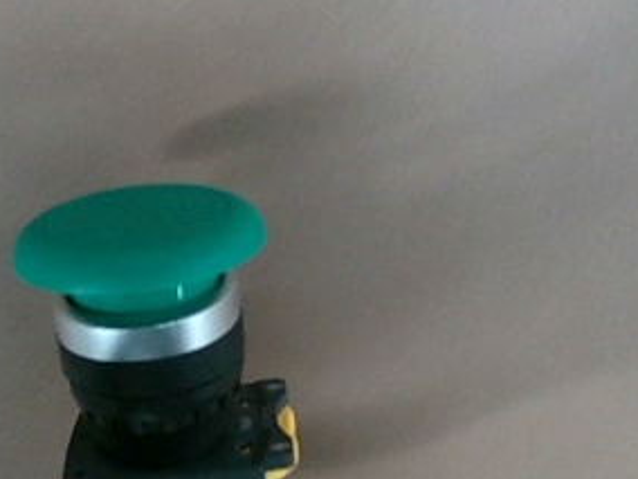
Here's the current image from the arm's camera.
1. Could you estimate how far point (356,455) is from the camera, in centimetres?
19.0 cm
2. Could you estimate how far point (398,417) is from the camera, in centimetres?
18.8 cm
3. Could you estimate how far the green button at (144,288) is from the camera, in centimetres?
12.4 cm
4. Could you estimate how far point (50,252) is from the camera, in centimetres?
12.8 cm
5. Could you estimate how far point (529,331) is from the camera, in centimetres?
18.4 cm
